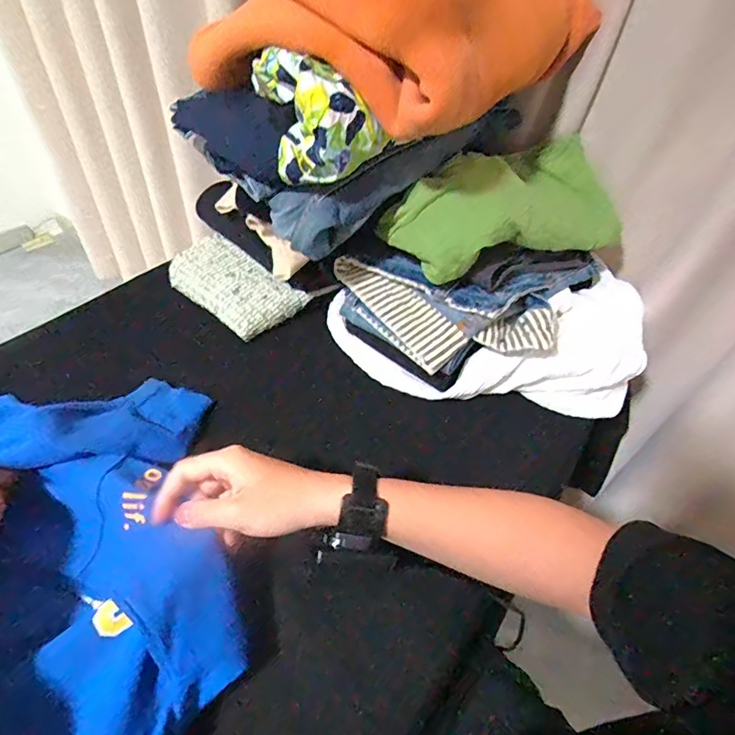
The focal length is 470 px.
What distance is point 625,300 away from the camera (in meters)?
0.65

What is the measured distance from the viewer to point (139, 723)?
0.32 meters

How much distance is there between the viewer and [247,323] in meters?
0.59

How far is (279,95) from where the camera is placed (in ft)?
1.46

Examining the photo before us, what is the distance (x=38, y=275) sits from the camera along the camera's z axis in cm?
174.7

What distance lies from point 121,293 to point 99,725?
0.49m

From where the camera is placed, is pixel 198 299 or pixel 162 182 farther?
pixel 162 182

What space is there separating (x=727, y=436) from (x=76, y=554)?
0.83m

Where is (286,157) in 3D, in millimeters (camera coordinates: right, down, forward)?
(-73, -189, 421)

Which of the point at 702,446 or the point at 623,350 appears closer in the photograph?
the point at 623,350

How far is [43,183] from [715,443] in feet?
7.28

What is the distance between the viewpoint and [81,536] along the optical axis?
387 millimetres

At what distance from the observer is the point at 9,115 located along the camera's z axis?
163.9 cm

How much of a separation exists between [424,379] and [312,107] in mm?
311

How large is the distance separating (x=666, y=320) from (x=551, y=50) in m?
0.41

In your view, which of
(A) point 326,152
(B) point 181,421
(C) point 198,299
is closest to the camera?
(A) point 326,152

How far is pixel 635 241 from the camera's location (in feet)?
2.12

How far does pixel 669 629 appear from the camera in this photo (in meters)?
0.31

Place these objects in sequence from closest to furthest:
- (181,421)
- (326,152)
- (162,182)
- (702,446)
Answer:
1. (326,152)
2. (181,421)
3. (702,446)
4. (162,182)

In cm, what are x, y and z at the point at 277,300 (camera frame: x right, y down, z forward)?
(-11.7, -8.7, 60.9)

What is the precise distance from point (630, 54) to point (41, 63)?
3.664 ft

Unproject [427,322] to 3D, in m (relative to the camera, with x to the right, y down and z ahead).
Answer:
(0.067, -0.050, 0.521)

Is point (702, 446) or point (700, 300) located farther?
point (702, 446)
